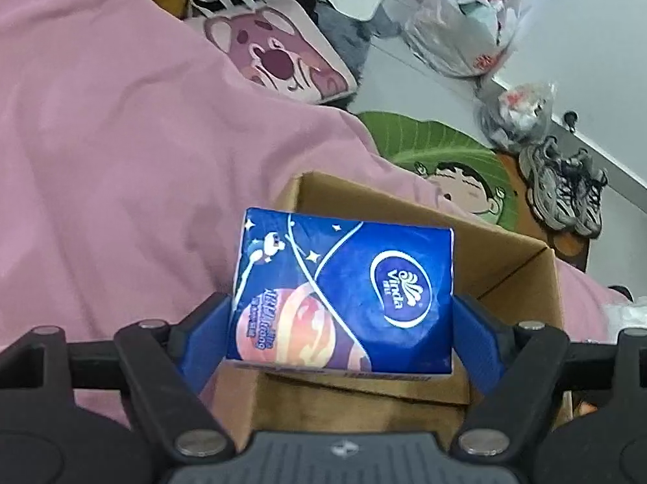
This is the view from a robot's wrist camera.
What's the real length of the blue tissue pack, longest dimension, in millimeters? Just the number.
Answer:
64
how far between the blue tissue pack near (342, 293) and the pink sheet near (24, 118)
(in millimeters) Just the number.
Answer:
261
Before the grasp: does the blue tissue pack fit within a 30 mm grip aperture? Answer yes or no.
Answer:
no
the depth at the open cardboard box, in millimeters? Just the number.
Answer:
275
